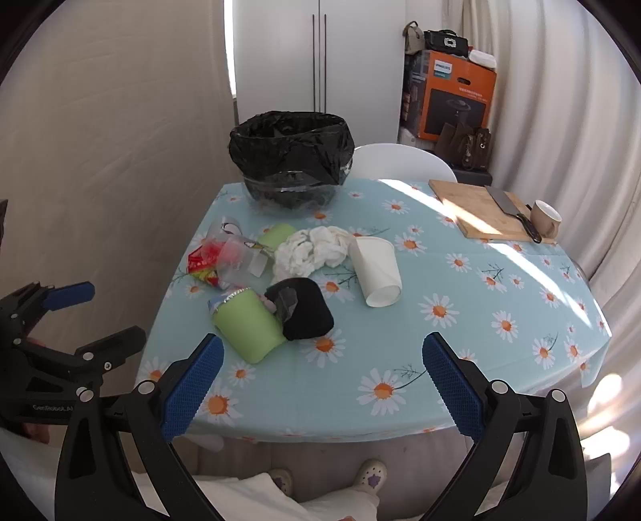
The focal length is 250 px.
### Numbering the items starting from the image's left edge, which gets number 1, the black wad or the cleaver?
the black wad

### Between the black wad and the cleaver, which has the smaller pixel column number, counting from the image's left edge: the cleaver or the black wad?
the black wad

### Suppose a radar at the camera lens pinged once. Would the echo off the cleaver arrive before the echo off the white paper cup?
no

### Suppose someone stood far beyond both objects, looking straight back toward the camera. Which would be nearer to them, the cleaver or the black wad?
the cleaver

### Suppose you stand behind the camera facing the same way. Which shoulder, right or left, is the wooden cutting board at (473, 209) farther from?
left

